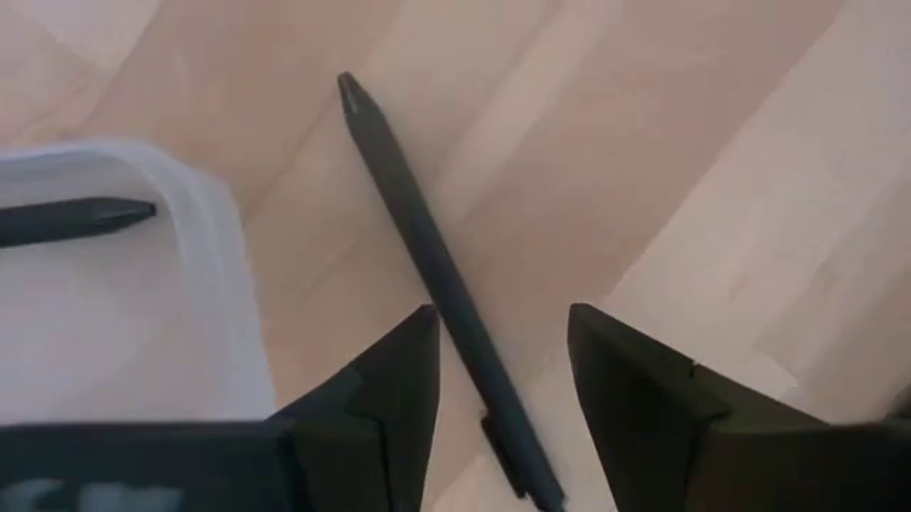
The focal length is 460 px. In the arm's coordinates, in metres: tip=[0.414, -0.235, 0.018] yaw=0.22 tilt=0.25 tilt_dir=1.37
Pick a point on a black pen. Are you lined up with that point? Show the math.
Black pen: at (427, 270)
Where the gripper would land: (484, 311)
Gap right in the picture ≈ -0.016 m
Gap up in the picture ≈ 0.012 m
Picture right, in the arm's axes = (cos(yaw), sin(yaw)) = (cos(0.22), sin(0.22)) = (0.976, 0.218)
Picture up, in the arm's axes = (-sin(yaw), cos(yaw)) = (-0.218, 0.976)
Move = gap right × picture right + gap up × picture up = -0.016 × (0.976, 0.218) + 0.012 × (-0.218, 0.976) = (-0.018, 0.008) m
Goal = tip + move = (0.414, -0.235) + (-0.018, 0.008) = (0.396, -0.227) m
Length of the move = √((-0.018)² + 0.008²) = 0.01970 m
Lined up (within 0.02 m)? 0.01970 < 0.02, so yes
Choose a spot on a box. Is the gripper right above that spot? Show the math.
Box: at (128, 270)
Where the gripper would land: (484, 311)
Gap right in the picture ≈ -0.091 m
Gap up in the picture ≈ 0.013 m
Picture right, in the arm's axes = (cos(yaw), sin(yaw)) = (cos(0.22), sin(0.22)) = (0.976, 0.218)
Picture up, in the arm's axes = (-sin(yaw), cos(yaw)) = (-0.218, 0.976)
Move = gap right × picture right + gap up × picture up = -0.091 × (0.976, 0.218) + 0.013 × (-0.218, 0.976) = (-0.092, -0.007) m
Goal = tip + move = (0.414, -0.235) + (-0.092, -0.007) = (0.322, -0.242) m
Length of the move = √((-0.092)² + (-0.007)²) = 0.092 m
Lined up (within 0.02 m)? 0.092 ≥ 0.02, so no
